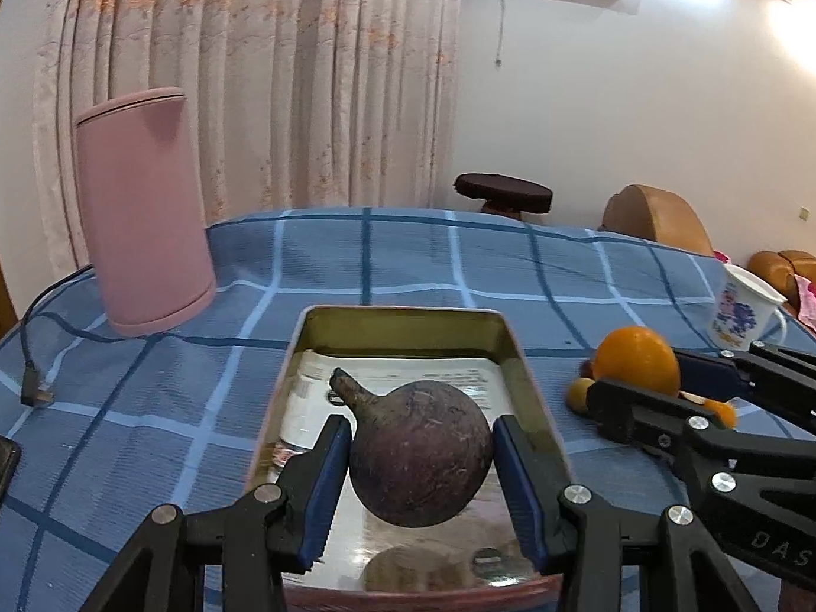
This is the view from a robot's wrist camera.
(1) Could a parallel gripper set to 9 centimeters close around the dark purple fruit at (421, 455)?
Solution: yes
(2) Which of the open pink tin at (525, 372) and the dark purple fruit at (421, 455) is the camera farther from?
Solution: the open pink tin
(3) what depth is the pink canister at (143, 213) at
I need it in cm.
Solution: ~23.8 centimeters
